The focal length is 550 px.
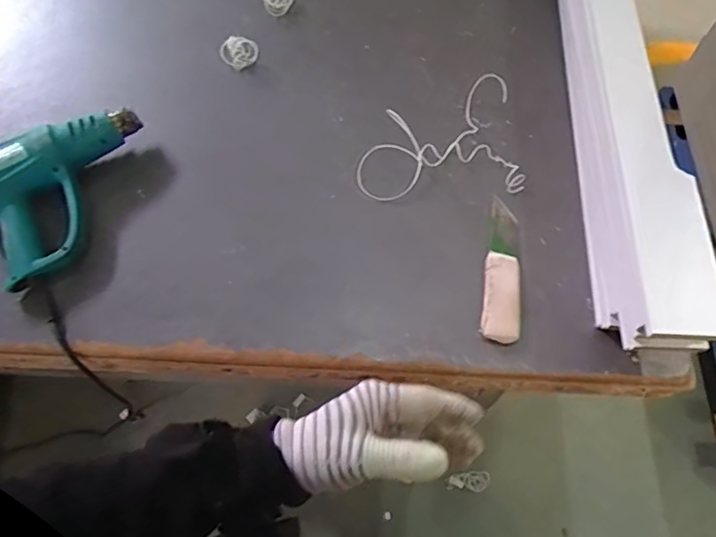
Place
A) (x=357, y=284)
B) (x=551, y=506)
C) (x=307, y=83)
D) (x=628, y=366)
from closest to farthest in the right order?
(x=628, y=366) → (x=357, y=284) → (x=307, y=83) → (x=551, y=506)

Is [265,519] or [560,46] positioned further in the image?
[560,46]

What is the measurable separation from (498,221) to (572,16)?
1.200 ft

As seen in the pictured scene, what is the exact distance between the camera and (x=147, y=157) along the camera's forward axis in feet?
2.540

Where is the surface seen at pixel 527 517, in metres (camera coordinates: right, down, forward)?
(0.395, 0.577, 1.275)

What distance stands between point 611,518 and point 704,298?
1.029m

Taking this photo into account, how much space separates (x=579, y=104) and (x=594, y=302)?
0.965ft

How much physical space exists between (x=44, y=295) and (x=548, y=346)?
0.608m

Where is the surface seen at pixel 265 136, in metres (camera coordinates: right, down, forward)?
(-0.136, -0.195, 0.825)

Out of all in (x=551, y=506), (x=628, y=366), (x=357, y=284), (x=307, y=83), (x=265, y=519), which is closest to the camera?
(x=265, y=519)

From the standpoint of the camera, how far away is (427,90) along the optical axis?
2.805 feet

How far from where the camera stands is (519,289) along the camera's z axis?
689 mm

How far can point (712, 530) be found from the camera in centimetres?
127.5

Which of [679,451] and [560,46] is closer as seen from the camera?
[560,46]

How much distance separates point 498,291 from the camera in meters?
0.679

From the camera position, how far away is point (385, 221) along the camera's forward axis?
0.744 m

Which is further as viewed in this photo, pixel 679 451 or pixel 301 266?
pixel 679 451

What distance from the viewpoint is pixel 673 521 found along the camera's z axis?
1.336m

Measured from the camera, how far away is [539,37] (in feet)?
2.904

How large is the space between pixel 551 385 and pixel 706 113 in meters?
1.455

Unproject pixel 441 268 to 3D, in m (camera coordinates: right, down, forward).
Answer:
(0.115, 0.001, 0.754)

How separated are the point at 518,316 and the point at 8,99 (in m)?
0.731

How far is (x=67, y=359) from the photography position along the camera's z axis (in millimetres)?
685
